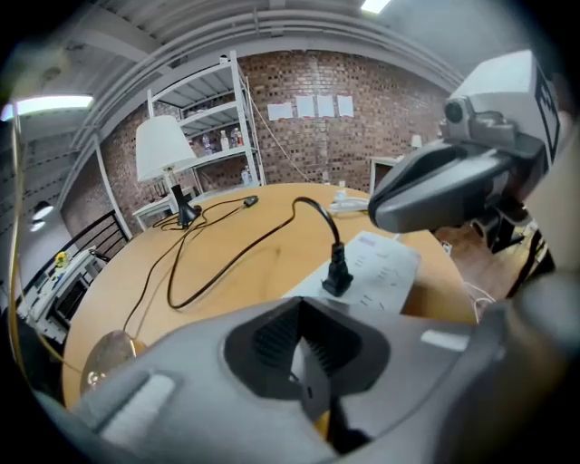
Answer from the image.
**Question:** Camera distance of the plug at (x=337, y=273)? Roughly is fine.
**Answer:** Roughly 4 inches.

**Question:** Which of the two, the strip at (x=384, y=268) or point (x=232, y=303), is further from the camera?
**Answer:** Point (x=232, y=303).

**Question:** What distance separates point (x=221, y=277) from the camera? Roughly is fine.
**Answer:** Roughly 7 inches.

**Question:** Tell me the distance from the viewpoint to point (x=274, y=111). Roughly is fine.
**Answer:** Roughly 52 inches.

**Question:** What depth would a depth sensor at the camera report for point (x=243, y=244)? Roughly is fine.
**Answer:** Roughly 10 inches.

